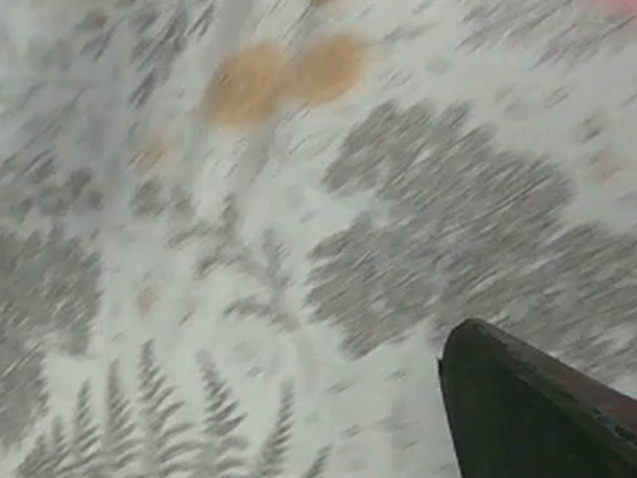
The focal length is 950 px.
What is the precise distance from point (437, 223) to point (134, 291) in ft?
0.450

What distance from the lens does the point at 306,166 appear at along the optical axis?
354 millimetres

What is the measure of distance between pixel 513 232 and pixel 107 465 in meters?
0.182

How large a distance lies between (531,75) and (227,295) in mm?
133

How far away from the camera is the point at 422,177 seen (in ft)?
1.063

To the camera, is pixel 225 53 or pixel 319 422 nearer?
pixel 319 422

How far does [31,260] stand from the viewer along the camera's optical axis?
1.416 feet

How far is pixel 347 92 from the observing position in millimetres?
353

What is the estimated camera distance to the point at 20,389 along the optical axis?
0.410m

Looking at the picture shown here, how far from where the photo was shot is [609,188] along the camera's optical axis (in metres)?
0.287

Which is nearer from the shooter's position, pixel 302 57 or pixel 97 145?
pixel 302 57

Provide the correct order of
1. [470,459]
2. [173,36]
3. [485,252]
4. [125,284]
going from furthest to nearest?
[173,36]
[125,284]
[485,252]
[470,459]

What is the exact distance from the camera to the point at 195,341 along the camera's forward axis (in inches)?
14.17

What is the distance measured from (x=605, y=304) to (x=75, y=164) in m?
0.254

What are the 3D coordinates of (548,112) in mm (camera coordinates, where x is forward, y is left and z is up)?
(305, -70, 39)

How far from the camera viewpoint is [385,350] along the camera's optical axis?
12.30 inches

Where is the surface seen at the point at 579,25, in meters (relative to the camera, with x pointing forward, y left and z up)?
(0.308, -0.080, 0.067)

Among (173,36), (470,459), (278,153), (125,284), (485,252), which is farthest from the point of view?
(173,36)

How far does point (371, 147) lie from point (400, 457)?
108 millimetres

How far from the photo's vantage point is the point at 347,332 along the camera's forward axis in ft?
1.057

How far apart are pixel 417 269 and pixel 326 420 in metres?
0.058

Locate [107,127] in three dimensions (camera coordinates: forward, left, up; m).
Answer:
(0.429, 0.098, 0.052)

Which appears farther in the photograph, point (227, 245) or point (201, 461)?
point (227, 245)
